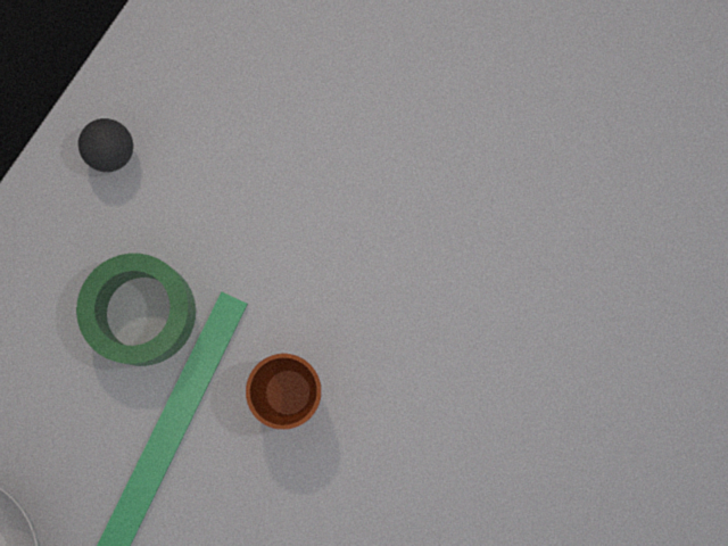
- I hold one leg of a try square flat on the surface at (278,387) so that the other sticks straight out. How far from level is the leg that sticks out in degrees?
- 90°.
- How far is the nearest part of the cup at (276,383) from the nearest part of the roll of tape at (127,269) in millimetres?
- 83 millimeters.
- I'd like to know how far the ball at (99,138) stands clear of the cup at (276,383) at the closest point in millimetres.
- 259 millimeters.
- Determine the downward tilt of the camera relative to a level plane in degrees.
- 81°.
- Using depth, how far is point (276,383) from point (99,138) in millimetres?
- 312 millimeters.
